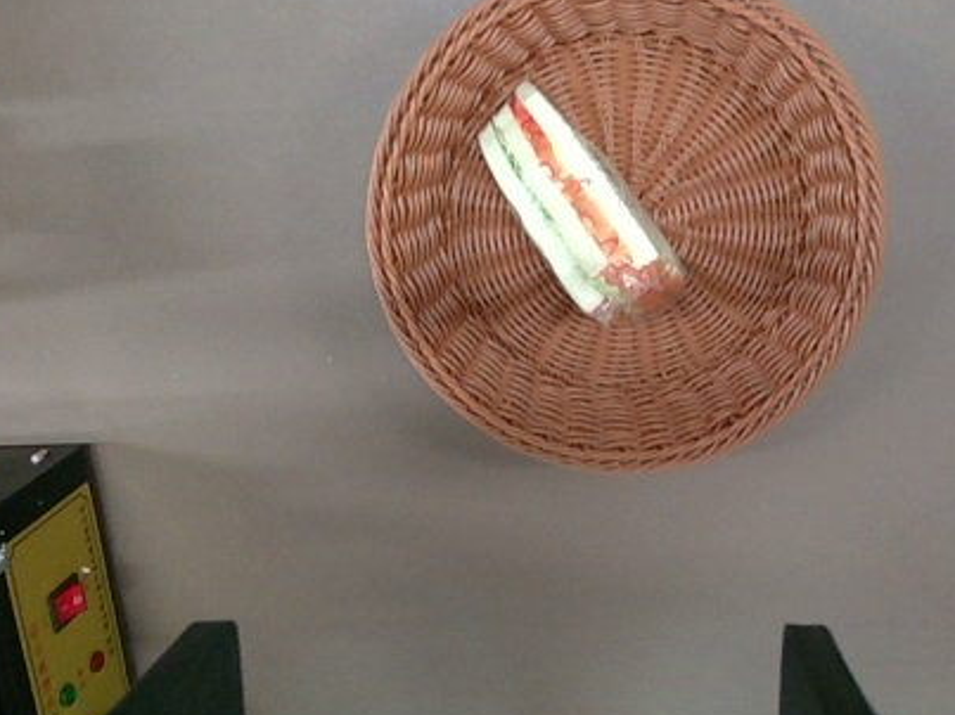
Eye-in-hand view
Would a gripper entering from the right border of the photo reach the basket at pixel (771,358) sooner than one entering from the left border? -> yes
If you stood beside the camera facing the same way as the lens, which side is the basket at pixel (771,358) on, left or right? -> right
